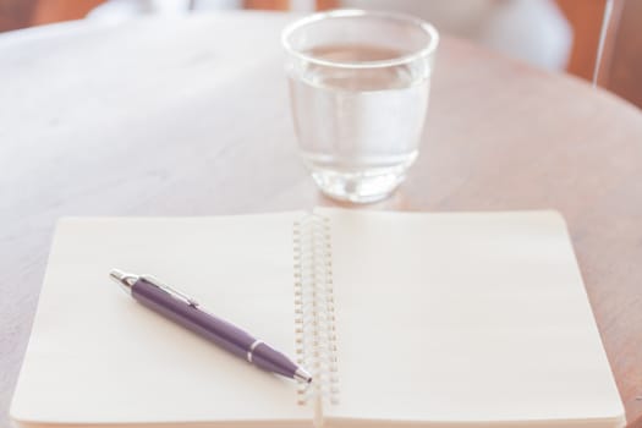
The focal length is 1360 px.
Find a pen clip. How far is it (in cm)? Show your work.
Location: (171, 291)
Edges: (143, 275), (197, 306)
Size in pixels = sqrt((197 - 143)**2 + (306 - 275)**2) = 62 px
True size ~ 3.3 cm
Distance = focal length * true size / size in pixels = 1360 * 3.3 / 62 = 72.4 cm
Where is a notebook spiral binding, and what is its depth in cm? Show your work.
Location: (316, 309)
Edges: (311, 214), (321, 405)
Size in pixels = sqrt((321 - 311)**2 + (405 - 214)**2) = 191 px
True size ~ 10.2 cm
Distance = focal length * true size / size in pixels = 1360 * 10.2 / 191 = 72.6 cm
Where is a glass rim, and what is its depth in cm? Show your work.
Location: (361, 14)
Edges: (281, 36), (438, 40)
Size in pixels = sqrt((438 - 281)**2 + (40 - 36)**2) = 157 px
True size ~ 9.6 cm
Distance = focal length * true size / size in pixels = 1360 * 9.6 / 157 = 83.2 cm
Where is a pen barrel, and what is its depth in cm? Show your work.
Location: (193, 318)
Edges: (132, 285), (254, 350)
Size in pixels = sqrt((254 - 132)**2 + (350 - 285)**2) = 138 px
True size ~ 7.2 cm
Distance = focal length * true size / size in pixels = 1360 * 7.2 / 138 = 71.0 cm
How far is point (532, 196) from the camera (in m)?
0.837
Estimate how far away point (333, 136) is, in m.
0.804
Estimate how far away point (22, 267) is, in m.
0.769
